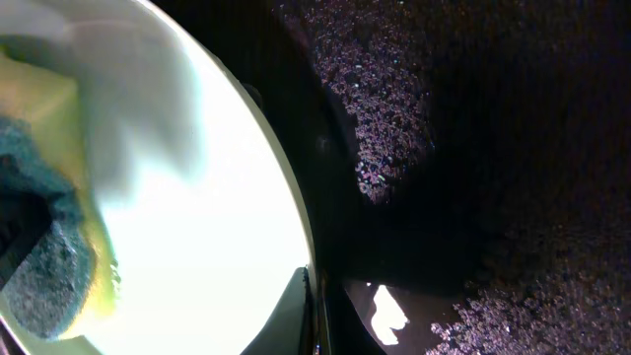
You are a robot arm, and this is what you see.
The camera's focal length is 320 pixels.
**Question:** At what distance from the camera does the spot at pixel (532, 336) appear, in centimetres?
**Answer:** approx. 8.8 centimetres

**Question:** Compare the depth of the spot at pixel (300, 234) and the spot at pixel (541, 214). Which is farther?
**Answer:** the spot at pixel (300, 234)

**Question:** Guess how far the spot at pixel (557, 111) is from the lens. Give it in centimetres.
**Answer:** approx. 7.3 centimetres

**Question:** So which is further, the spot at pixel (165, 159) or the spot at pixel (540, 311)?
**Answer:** the spot at pixel (165, 159)

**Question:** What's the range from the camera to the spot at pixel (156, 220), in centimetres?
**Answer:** approx. 12.5 centimetres

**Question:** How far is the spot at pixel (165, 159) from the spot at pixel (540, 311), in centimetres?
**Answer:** approx. 12.7 centimetres

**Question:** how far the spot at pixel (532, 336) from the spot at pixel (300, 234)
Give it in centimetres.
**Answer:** approx. 7.1 centimetres

